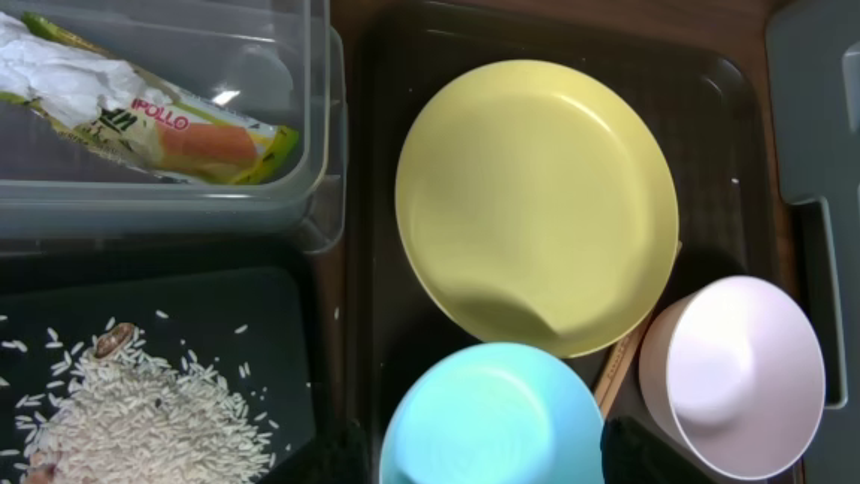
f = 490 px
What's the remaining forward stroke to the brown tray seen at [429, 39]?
269 mm

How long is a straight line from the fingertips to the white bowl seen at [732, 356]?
299 mm

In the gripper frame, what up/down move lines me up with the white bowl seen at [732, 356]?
down 129 mm

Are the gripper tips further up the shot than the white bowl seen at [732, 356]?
no

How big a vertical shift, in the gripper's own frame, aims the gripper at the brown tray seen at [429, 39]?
up 68 mm

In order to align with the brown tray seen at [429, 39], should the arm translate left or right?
left

